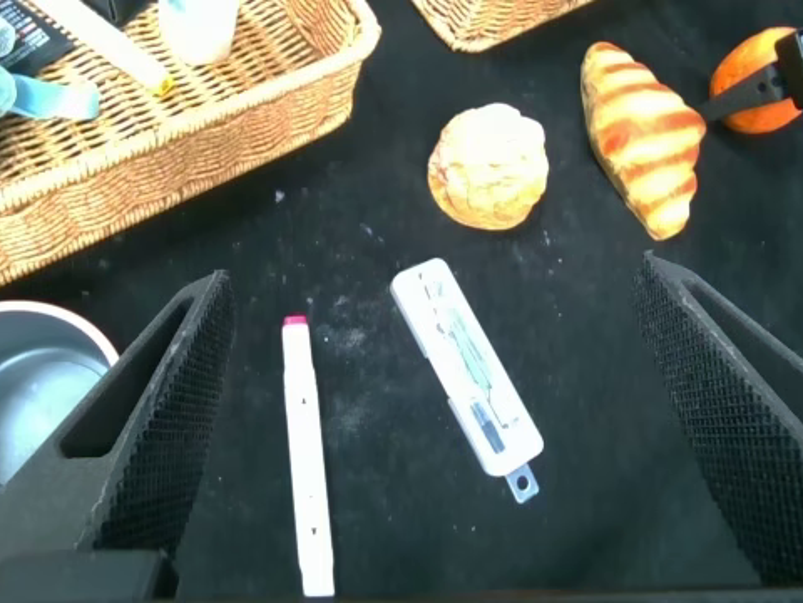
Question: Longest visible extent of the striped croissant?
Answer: 137 millimeters

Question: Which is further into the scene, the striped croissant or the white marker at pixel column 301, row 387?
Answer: The striped croissant

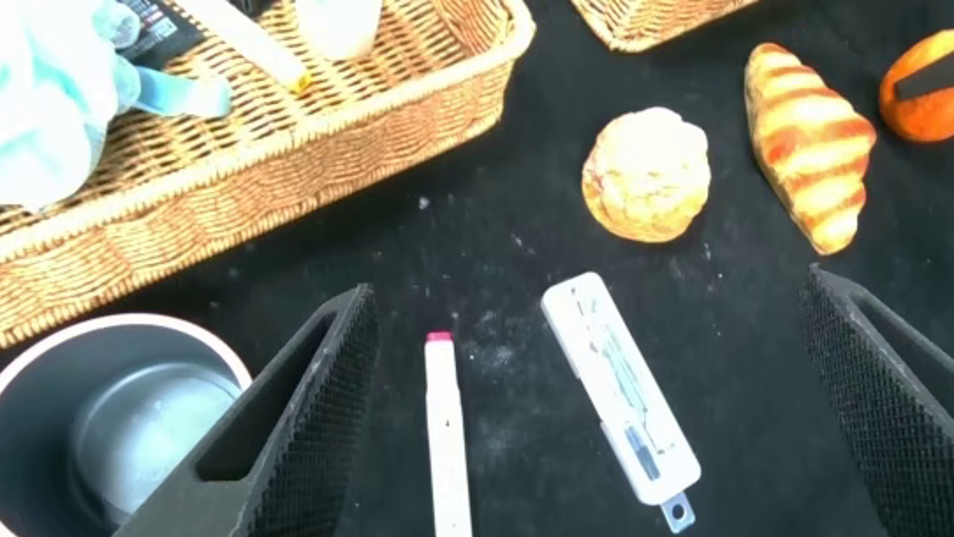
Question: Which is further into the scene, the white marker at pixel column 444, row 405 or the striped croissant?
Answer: The striped croissant

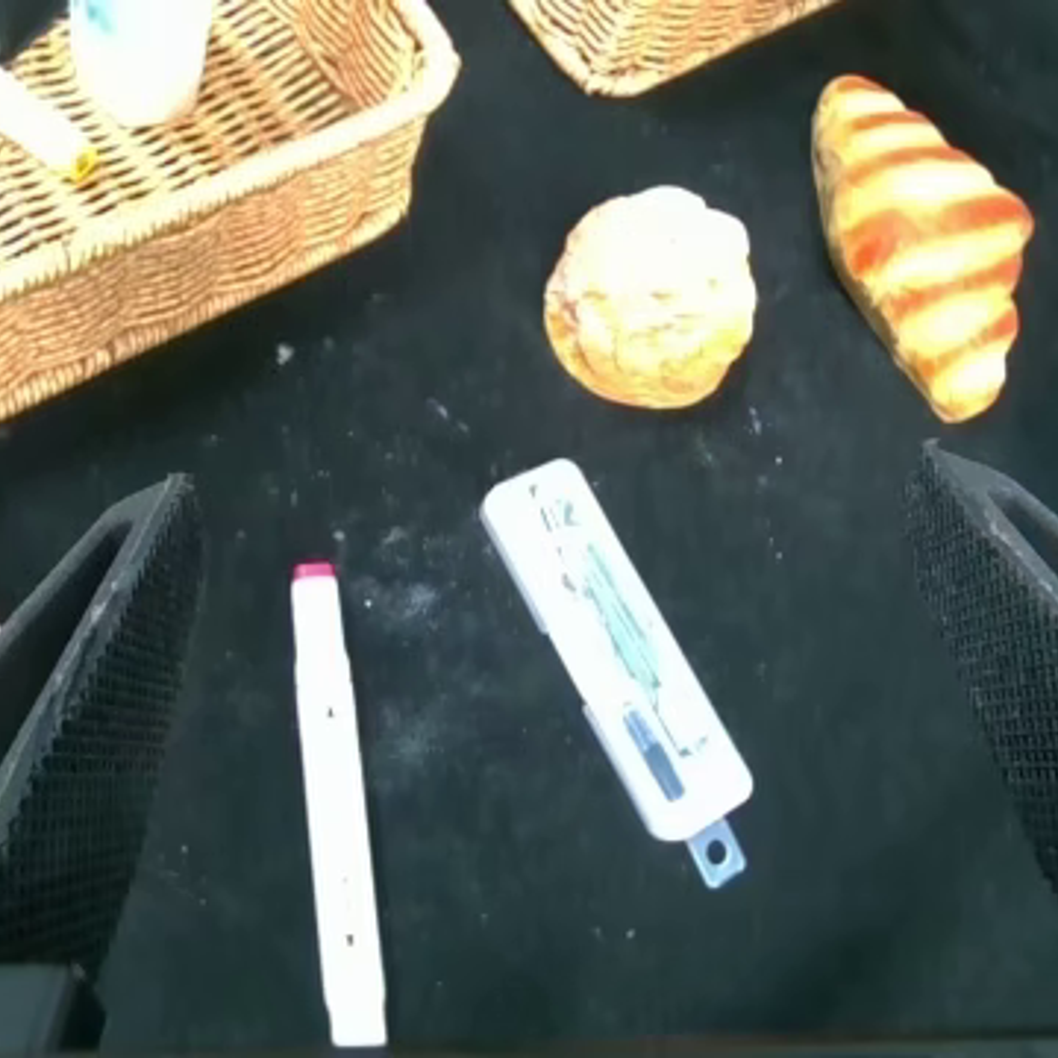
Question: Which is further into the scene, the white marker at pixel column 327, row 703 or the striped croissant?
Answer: The striped croissant

